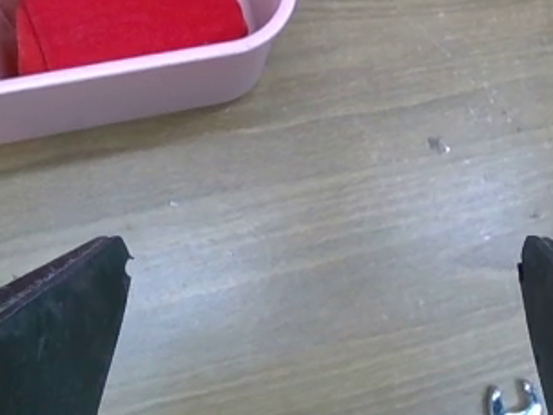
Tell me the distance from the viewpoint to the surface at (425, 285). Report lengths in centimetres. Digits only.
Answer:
32.7
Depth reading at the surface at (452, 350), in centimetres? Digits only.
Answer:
32.2
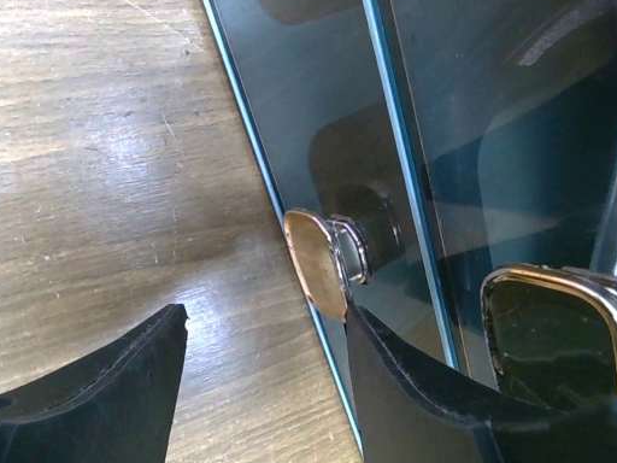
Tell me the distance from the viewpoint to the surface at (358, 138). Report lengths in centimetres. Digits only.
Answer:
12.5
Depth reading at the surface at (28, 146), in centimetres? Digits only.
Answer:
14.2
